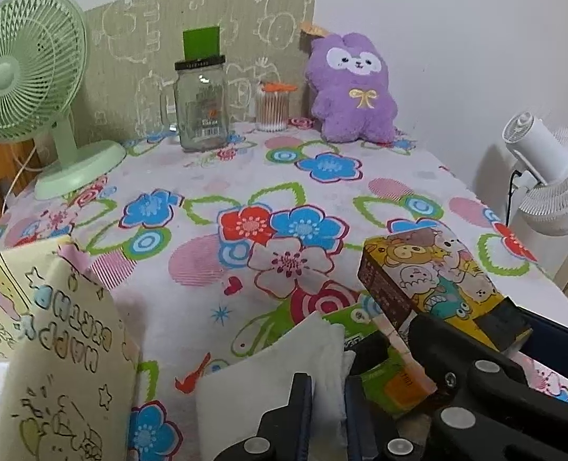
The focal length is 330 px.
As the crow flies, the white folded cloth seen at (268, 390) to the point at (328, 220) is 19.9 cm.
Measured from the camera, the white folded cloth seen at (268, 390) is 13.0 cm away.
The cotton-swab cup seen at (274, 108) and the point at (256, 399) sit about 46.8 cm from each other.
